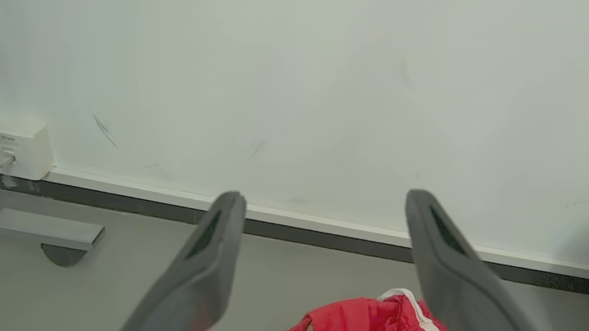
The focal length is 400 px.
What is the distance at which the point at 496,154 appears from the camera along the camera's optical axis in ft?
2.129

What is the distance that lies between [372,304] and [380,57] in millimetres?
349

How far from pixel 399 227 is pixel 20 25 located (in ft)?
2.356

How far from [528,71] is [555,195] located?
24.8 cm

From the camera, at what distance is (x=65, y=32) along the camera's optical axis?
625 mm

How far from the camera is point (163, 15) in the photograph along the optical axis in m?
0.593

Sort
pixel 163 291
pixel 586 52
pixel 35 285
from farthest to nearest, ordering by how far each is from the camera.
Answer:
1. pixel 35 285
2. pixel 586 52
3. pixel 163 291

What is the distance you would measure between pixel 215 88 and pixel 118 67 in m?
0.155

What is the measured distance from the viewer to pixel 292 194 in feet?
2.439

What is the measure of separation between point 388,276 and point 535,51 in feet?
1.509

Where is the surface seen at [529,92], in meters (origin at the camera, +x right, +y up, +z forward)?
(0.357, 0.111, 0.587)

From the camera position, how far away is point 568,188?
66.6cm

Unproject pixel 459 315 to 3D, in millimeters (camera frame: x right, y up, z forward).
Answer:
(32, -29, 75)

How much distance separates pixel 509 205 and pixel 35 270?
32.21 inches

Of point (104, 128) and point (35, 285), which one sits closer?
point (35, 285)

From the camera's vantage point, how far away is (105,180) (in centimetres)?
76.6

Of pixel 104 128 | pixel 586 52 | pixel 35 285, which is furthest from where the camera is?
pixel 104 128

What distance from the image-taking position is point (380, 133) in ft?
2.142

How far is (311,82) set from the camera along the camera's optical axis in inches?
24.49

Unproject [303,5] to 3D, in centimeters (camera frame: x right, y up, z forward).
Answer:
(1.3, 22.5, 56.3)

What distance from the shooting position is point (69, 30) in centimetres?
62.3

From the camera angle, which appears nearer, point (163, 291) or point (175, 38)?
point (163, 291)

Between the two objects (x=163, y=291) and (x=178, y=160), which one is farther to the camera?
(x=178, y=160)
